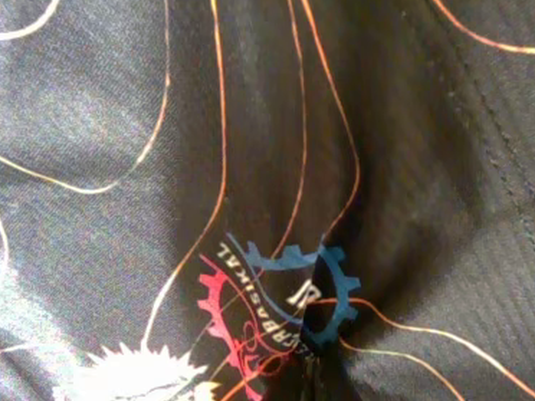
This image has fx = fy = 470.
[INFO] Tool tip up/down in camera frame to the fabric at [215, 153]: up
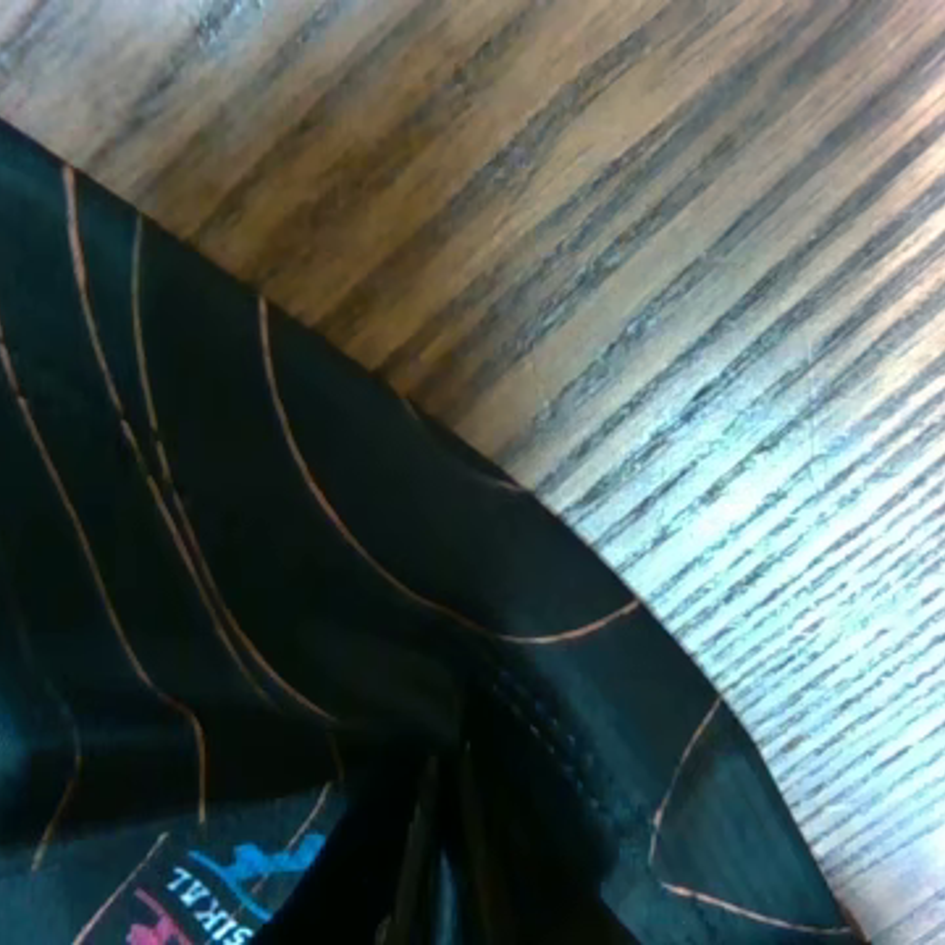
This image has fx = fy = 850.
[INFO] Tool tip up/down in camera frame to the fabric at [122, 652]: up
